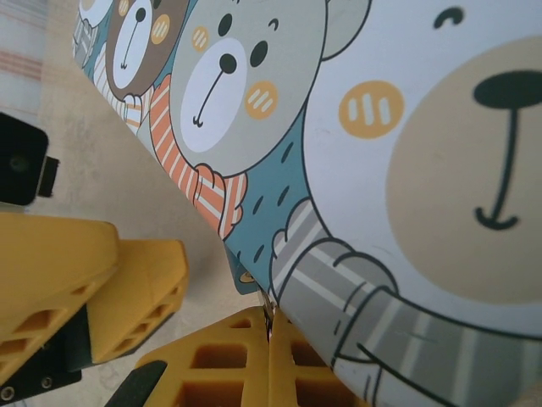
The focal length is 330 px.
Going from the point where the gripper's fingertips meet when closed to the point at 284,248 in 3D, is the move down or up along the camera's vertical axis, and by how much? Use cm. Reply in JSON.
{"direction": "up", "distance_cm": 2.7}

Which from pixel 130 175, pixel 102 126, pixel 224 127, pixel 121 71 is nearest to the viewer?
pixel 224 127

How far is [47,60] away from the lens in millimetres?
490

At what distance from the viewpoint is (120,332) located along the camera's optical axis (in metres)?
0.141

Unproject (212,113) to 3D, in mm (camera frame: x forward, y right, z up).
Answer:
(65, -11, 17)

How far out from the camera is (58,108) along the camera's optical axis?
0.428 m

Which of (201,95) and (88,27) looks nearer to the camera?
(201,95)

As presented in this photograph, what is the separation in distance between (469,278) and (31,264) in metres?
0.102

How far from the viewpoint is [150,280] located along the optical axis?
140mm

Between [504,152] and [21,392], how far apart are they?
176mm

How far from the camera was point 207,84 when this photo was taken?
0.067 m

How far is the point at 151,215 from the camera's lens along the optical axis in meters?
0.234

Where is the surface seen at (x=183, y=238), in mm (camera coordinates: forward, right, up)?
(204, -52, -23)

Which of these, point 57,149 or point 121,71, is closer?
point 121,71

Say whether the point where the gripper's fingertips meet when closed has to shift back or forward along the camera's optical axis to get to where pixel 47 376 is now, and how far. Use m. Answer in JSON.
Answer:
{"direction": "forward", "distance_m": 0.048}

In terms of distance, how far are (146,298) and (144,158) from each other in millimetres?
137

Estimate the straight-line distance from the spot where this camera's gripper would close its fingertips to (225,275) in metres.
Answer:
0.083

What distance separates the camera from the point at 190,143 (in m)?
0.069

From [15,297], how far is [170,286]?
58mm

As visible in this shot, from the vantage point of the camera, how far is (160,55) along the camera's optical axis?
0.081 meters

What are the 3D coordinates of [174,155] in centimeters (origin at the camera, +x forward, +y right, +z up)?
(7.3, -2.1, 1.0)

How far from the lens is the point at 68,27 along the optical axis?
1.374ft

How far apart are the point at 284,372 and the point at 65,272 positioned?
0.068 metres

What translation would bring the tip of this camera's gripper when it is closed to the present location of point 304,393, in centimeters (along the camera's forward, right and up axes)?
(-3.4, 0.6, -0.1)

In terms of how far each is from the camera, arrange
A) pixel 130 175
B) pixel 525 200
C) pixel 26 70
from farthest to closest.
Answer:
1. pixel 26 70
2. pixel 130 175
3. pixel 525 200

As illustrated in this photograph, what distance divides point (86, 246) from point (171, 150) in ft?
0.154

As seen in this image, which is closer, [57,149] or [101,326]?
[101,326]
